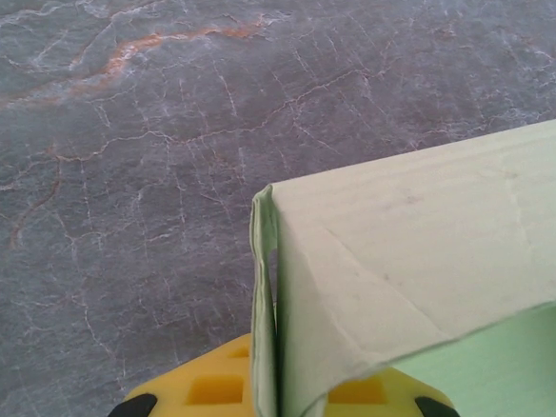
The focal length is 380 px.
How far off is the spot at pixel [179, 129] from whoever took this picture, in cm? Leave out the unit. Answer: 16.9
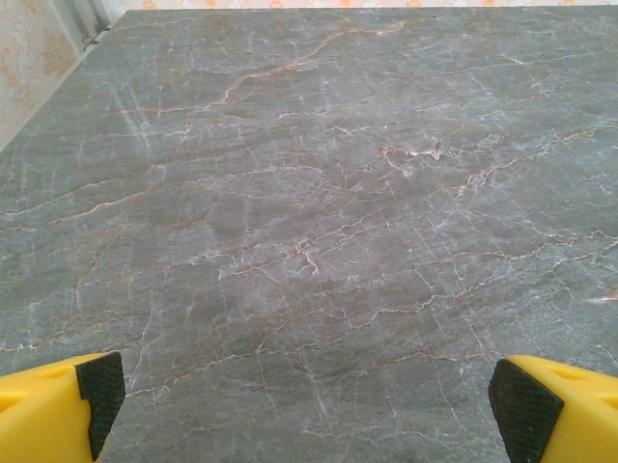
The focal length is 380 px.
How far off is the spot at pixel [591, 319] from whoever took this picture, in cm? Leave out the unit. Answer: 16.8
